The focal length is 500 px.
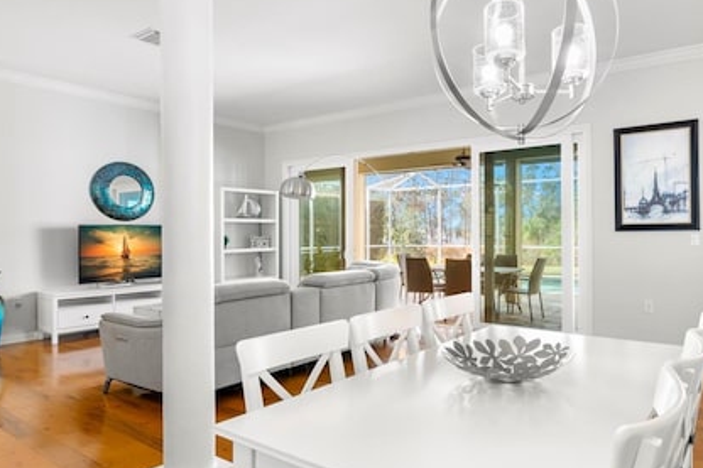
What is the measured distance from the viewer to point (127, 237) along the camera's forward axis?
6123 millimetres

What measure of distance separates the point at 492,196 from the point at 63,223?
468cm

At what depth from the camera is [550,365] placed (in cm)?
154

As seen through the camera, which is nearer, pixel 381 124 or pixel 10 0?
pixel 10 0

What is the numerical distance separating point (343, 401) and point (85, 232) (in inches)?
206

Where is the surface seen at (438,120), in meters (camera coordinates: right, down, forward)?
(1.04, -1.32, 5.78)

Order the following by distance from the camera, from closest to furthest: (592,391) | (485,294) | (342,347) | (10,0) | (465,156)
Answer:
(592,391) < (342,347) < (10,0) < (485,294) < (465,156)

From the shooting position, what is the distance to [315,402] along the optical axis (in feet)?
4.84

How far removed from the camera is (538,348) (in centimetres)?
187

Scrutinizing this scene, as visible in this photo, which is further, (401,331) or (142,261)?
(142,261)

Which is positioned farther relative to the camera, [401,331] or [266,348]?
[401,331]

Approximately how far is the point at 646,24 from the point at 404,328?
126 inches

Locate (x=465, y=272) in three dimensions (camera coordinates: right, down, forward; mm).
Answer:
(1331, 446, 5685)

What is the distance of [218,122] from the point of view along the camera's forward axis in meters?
7.33

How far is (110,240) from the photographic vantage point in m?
6.01

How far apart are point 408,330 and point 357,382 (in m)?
0.61

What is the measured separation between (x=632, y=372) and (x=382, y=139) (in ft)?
16.7

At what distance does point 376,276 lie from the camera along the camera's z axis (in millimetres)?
4910

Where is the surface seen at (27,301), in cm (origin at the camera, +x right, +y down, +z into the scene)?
(-328, 69, 574)

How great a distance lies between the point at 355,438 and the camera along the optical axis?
3.98 feet

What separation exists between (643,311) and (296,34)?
3841 mm

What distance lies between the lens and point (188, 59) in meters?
2.36

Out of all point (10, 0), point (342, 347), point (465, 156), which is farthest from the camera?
point (465, 156)
